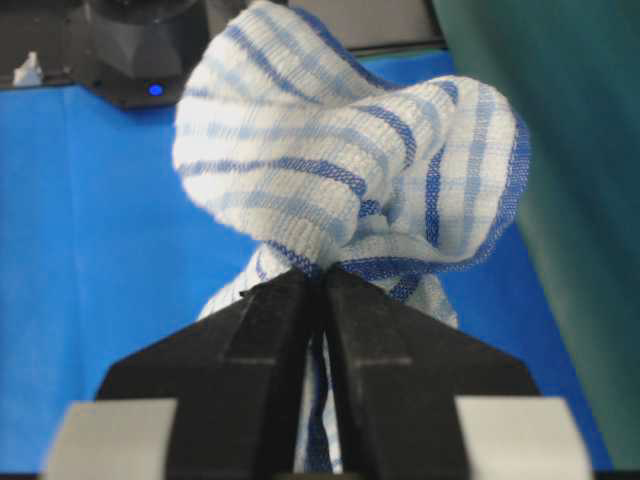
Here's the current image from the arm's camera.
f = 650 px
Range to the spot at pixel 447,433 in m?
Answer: 0.077 metres
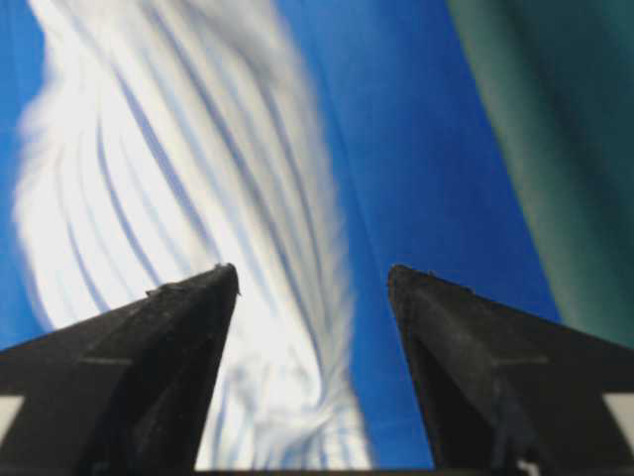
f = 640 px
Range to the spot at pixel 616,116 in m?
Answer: 0.504 metres
